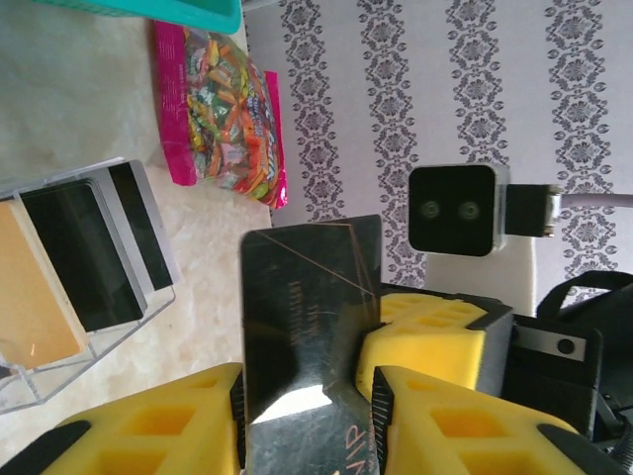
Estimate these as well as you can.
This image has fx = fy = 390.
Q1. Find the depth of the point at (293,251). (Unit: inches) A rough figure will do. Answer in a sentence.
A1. Looking through the camera, the point at (293,251) is about 3 inches away.

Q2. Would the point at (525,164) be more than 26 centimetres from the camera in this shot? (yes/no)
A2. yes

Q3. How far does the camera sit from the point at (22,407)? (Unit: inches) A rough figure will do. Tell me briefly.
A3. The point at (22,407) is at a depth of 8 inches.

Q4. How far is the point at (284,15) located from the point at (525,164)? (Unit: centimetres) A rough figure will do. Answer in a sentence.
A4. In the real scene, the point at (284,15) and the point at (525,164) are separated by 48 centimetres, point to point.

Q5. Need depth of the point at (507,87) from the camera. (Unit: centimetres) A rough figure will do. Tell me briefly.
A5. The depth of the point at (507,87) is 59 centimetres.

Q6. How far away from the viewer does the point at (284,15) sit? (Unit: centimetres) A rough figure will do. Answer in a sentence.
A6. The point at (284,15) has a depth from the camera of 68 centimetres.

